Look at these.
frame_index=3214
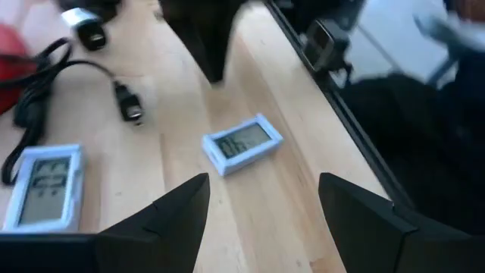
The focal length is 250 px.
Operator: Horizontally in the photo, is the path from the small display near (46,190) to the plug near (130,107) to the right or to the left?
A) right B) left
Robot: A
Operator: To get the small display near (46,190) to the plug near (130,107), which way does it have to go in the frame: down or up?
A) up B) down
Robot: A
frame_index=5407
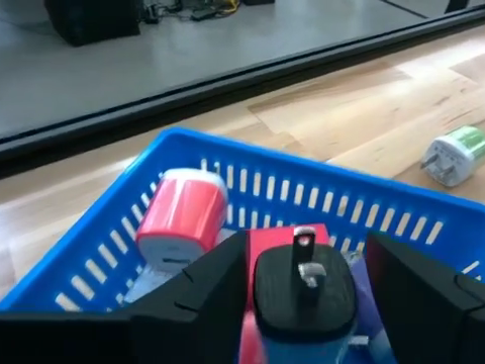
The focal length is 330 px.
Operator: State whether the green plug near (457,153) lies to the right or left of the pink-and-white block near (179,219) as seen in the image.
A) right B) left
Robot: A
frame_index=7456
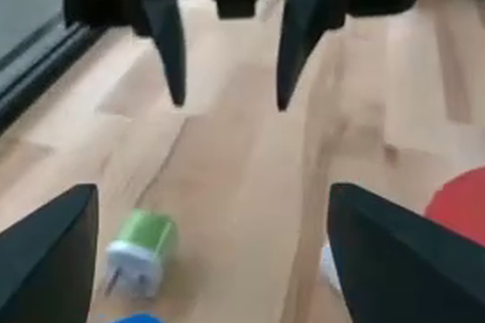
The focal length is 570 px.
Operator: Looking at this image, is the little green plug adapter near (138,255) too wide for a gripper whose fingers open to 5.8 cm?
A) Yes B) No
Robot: B
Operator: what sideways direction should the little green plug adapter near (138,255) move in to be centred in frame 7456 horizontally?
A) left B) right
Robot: B
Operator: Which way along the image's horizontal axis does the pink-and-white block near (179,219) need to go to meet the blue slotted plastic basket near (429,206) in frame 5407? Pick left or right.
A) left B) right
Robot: B
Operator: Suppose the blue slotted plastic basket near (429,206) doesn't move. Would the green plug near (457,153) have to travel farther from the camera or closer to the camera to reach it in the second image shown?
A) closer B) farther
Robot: A
